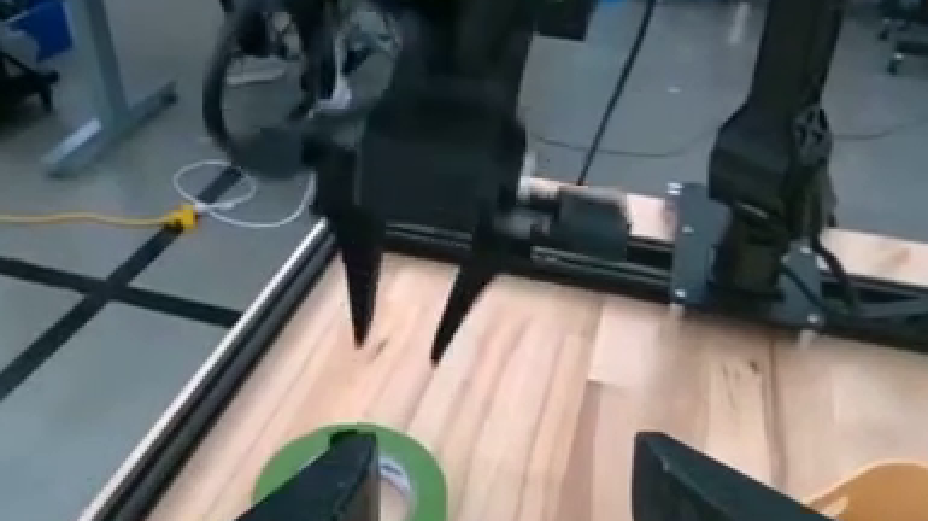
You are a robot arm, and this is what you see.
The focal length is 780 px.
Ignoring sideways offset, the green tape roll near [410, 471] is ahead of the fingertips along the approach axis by 34.5cm.
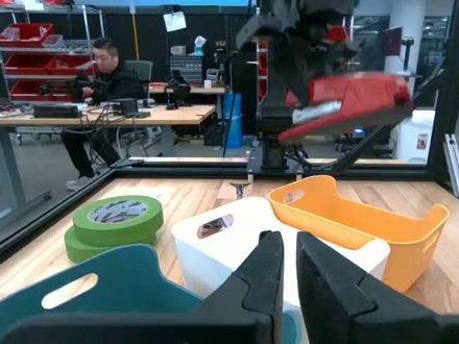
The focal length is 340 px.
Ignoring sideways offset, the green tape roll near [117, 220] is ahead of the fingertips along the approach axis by 31.6cm.
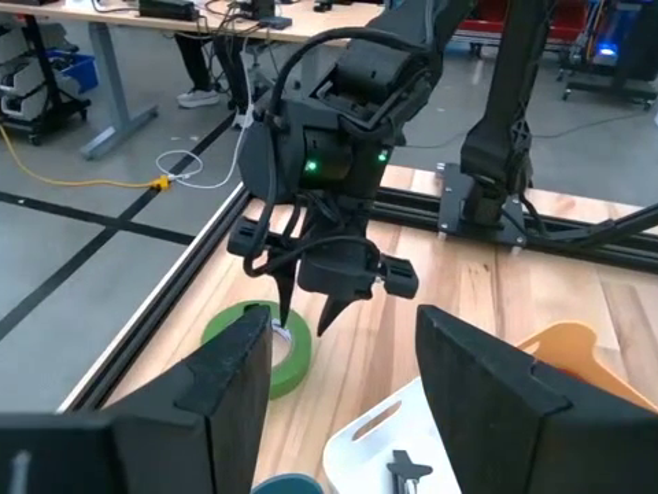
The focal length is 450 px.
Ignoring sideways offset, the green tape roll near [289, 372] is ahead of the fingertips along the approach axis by 28.8cm.
